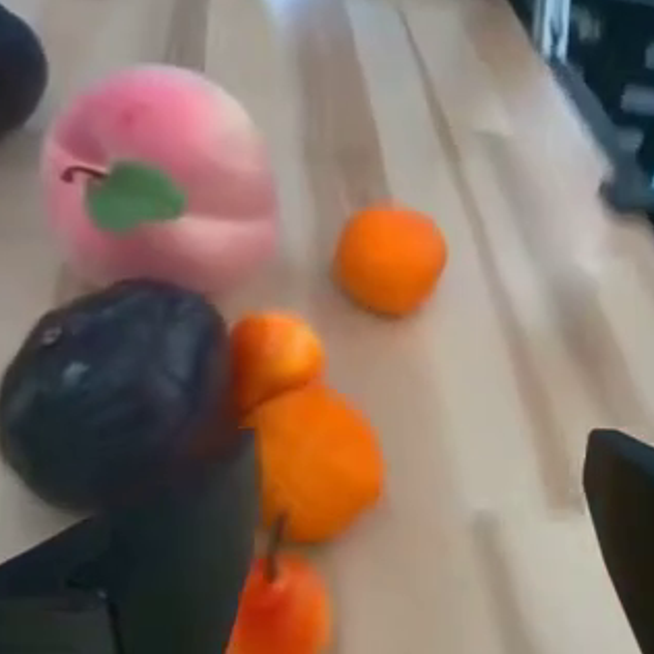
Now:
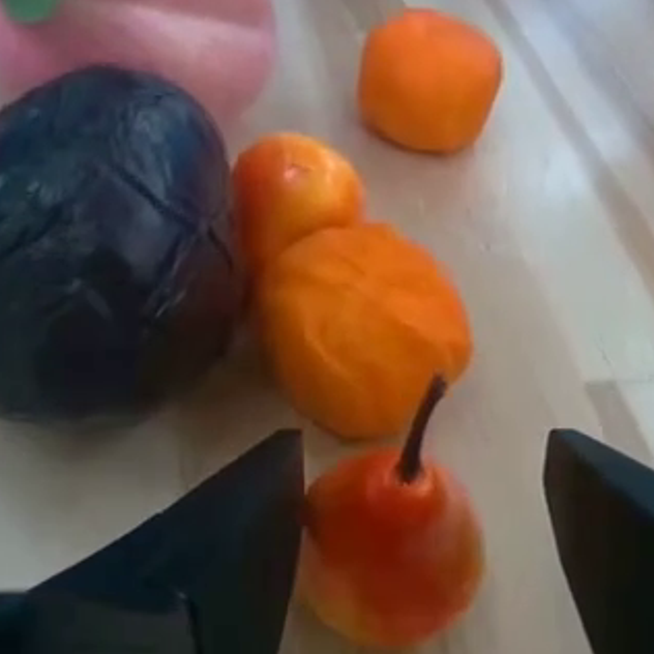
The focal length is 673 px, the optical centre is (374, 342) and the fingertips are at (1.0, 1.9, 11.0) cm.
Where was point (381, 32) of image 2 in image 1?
[357, 222]
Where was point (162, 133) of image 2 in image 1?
[188, 338]
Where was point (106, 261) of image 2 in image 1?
[144, 425]
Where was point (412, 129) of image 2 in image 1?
[372, 297]
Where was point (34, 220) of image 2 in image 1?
[105, 396]
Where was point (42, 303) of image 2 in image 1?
[102, 447]
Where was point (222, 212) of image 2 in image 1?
[220, 384]
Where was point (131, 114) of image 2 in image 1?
[171, 326]
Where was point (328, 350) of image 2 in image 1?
[284, 482]
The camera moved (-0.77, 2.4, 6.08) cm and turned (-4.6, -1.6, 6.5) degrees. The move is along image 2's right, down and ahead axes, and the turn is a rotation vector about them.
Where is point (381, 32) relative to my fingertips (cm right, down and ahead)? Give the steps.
Same point in image 1: (357, 222)
Lens distortion: small
Corrected for the turn = (357, 222) rotated by (4.6, 1.6, -6.5) degrees = (359, 167)
Shift in y = 167 - 32 = 135 px
Pixels from centre = 167 - 342 = -175 px
Depth = (focal length × move down - pixels from centre × move ahead) / shift = (673 × 2.4 - (-175) × 6.08) / 135 = (1615.2 - (-1064)) / 135 = 2679.2 / 135 = 19.8 cm
Right of the camera = (x - centre x) × depth / focal length = (381 - 374) × 19.8 / 673 = 0.2 cm
Down from the camera = (y - centre y) × depth / focal length = (32 - 342) × 19.8 / 673 = -9.1 cm
From the fingertips = (right, down, depth) - fingertips = (0.2, -9.1, 19.8) - (1.0, 1.9, 11.0) = (-0.8, -11.0, 8.8) cm
Between the fingers? no
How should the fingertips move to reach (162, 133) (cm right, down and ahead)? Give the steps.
Same point in image 1: (188, 338)
Lens distortion: small
Corrected for the turn = (188, 338) rotated by (4.6, 1.6, -6.5) degrees = (205, 304)
Shift in y = 304 - 133 = 171 px
Pixels from centre = 304 - 342 = -38 px
Depth = (focal length × move down - pixels from centre × move ahead) / shift = (673 × 2.4 - (-38) × 6.08) / 171 = (1615.2 - (-231.04)) / 171 = 1846.24 / 171 = 10.8 cm
Right of the camera = (x - centre x) × depth / focal length = (162 - 374) × 10.8 / 673 = -3.4 cm
Down from the camera = (y - centre y) × depth / focal length = (133 - 342) × 10.8 / 673 = -3.4 cm
From the fingertips = (right, down, depth) - fingertips = (-3.4, -3.4, 10.8) - (1.0, 1.9, 11.0) = (-4.4, -5.3, -0.2) cm
Between the fingers? no
